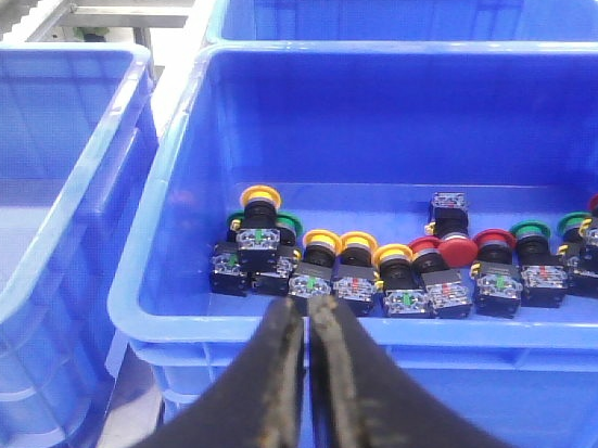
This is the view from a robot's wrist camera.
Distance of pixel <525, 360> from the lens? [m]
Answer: 0.278 m
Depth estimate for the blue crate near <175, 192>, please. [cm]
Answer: 36.4 cm
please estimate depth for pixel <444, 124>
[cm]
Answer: 53.7 cm
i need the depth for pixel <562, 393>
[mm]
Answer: 307 mm
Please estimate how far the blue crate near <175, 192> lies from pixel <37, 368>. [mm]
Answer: 134 mm
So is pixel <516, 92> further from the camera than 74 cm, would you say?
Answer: no
